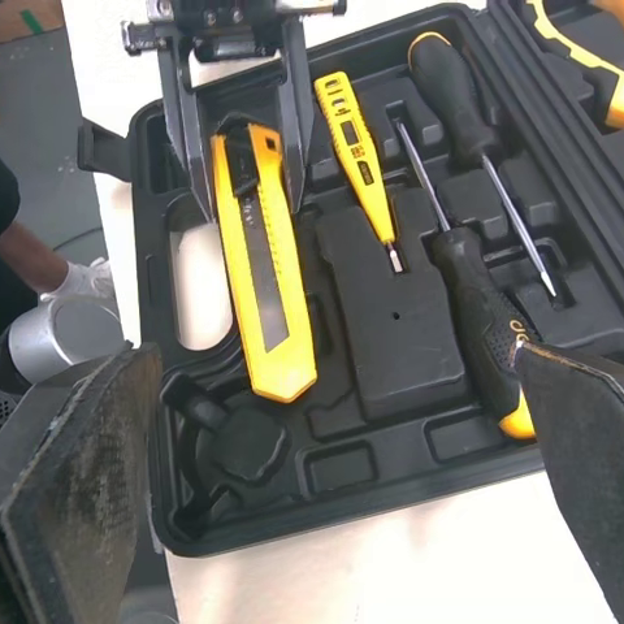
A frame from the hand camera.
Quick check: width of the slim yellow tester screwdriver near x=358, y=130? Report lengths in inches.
0.6 inches
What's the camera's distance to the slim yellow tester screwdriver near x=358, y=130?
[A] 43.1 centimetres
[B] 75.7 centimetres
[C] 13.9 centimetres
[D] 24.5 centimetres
D
